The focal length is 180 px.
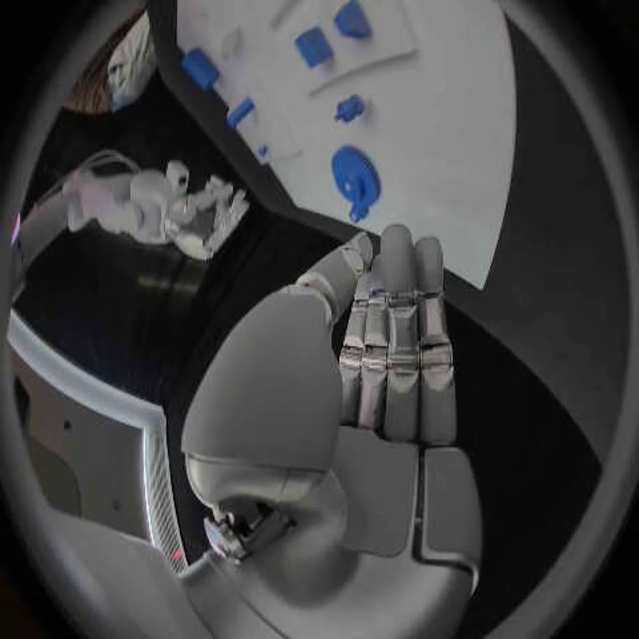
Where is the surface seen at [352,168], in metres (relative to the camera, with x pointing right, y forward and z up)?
(0.030, 0.152, 0.119)

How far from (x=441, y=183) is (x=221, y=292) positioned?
1.518 meters

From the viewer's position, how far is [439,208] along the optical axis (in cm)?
12.2

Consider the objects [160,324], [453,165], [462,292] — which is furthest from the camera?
[160,324]

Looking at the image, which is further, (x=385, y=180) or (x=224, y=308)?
(x=224, y=308)

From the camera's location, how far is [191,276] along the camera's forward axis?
3.677 feet

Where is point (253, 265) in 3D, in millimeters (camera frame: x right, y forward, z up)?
(-486, 1219, 313)

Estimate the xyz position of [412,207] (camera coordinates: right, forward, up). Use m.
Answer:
(0.086, 0.147, 0.086)

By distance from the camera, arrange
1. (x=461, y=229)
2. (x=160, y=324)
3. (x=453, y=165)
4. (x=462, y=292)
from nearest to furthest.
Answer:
(x=453, y=165)
(x=461, y=229)
(x=462, y=292)
(x=160, y=324)

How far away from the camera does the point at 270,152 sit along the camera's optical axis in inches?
9.77

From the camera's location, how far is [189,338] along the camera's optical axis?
50.93 inches

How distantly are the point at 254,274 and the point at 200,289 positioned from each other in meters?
0.486

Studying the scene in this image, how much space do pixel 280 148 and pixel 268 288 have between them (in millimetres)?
885

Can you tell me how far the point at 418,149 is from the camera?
98 millimetres

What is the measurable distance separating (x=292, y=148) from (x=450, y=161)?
0.684 feet

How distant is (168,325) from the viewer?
1.138 metres

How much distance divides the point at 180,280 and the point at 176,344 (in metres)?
0.471

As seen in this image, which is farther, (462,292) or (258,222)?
(258,222)

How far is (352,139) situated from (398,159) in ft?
0.163

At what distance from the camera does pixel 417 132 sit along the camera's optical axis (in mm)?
89

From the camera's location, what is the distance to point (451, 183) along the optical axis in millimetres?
96

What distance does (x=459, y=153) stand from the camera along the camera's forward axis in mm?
76

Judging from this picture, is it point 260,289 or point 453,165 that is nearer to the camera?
point 453,165
